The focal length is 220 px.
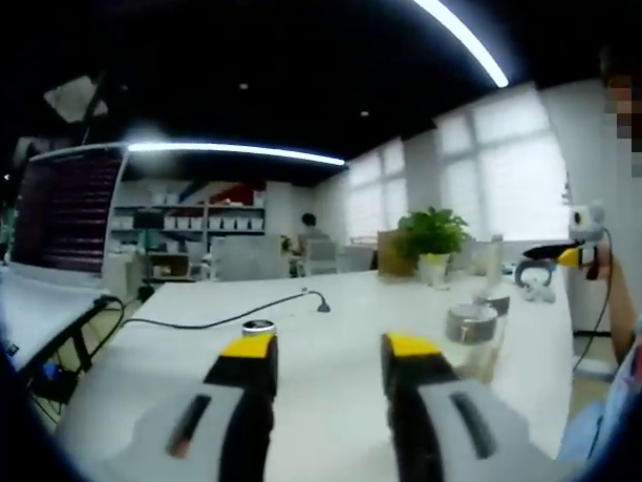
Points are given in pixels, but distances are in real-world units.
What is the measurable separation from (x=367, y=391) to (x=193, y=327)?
39.7 centimetres

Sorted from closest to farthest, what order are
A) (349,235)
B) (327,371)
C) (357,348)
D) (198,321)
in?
1. (327,371)
2. (357,348)
3. (198,321)
4. (349,235)

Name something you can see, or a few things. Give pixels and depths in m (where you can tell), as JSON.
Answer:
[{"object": "potted plant", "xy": [432, 242], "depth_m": 0.944}, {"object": "seasoning bottle", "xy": [470, 341], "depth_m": 0.151}, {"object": "white table", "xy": [335, 304]}, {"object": "black cable", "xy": [222, 320]}, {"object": "small round silver lid", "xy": [257, 327], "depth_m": 0.254}]

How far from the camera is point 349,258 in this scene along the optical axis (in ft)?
8.303

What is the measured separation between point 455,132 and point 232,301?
3060 millimetres

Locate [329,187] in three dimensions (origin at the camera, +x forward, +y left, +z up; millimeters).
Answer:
(5327, -216, 1327)

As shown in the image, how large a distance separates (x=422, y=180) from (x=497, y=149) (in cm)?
125.0

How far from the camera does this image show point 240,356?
83mm

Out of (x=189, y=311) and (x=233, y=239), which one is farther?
(x=233, y=239)

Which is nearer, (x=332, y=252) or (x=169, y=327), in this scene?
(x=169, y=327)

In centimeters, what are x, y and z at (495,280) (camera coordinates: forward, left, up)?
(72.0, -75.8, -17.8)

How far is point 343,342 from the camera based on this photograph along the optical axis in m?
0.394

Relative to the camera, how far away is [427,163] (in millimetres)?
2734

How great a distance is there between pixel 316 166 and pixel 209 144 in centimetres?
290.9

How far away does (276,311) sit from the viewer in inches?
23.68

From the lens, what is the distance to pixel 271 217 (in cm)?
523.1

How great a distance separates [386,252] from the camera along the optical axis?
1.190 meters

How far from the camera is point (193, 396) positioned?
0.049 metres
